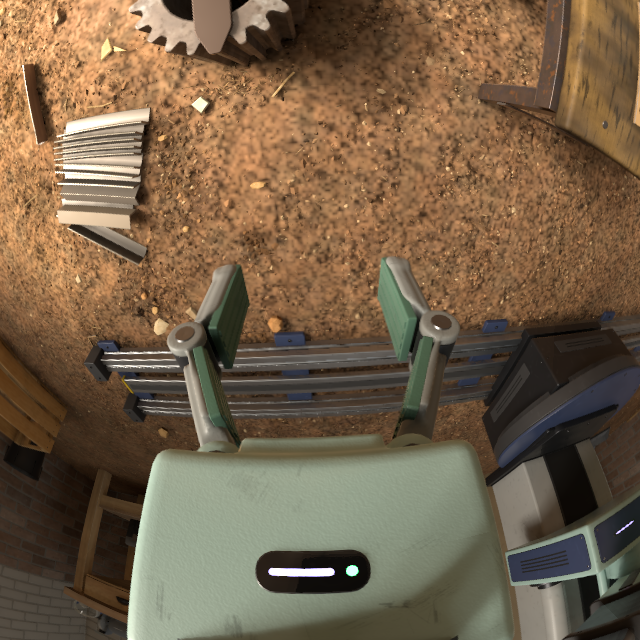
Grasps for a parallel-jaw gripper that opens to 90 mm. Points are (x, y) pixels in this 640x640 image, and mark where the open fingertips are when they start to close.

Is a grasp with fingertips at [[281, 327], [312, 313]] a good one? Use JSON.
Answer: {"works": false, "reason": "finger_hits_object"}

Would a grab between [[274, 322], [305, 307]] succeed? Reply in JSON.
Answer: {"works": false, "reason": "finger_hits_object"}

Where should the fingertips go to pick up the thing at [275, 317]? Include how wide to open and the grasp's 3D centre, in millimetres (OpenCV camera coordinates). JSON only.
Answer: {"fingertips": [[262, 319], [289, 322]], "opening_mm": 51, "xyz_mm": [-82, 1, 554]}

